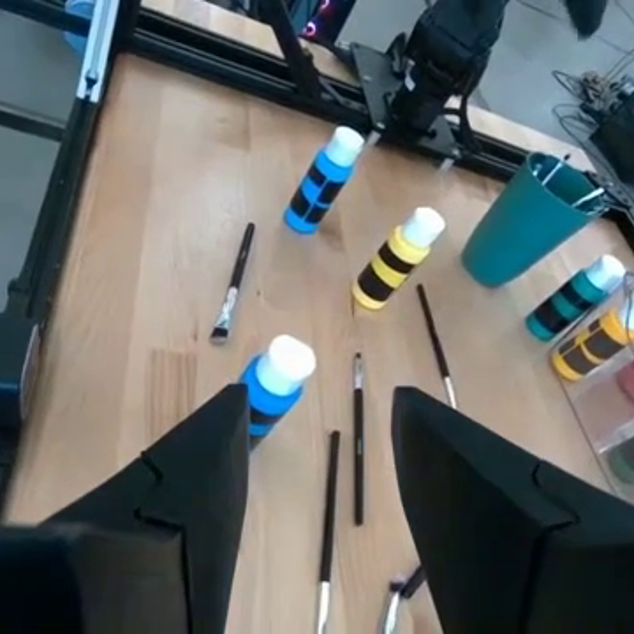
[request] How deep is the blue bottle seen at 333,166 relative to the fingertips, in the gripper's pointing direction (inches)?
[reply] 15.6 inches
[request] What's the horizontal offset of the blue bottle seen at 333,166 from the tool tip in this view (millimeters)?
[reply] Right: 38 millimeters
